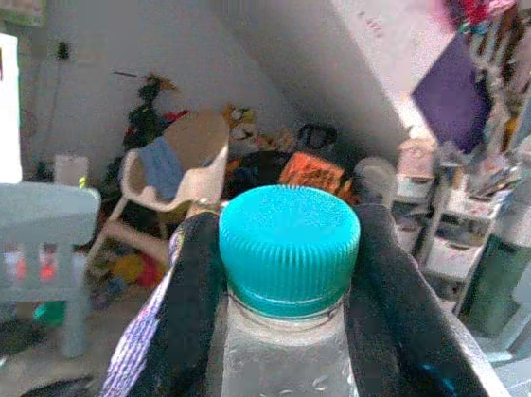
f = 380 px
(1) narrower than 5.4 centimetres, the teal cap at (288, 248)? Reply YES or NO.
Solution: YES
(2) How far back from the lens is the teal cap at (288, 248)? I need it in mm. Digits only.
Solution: 72
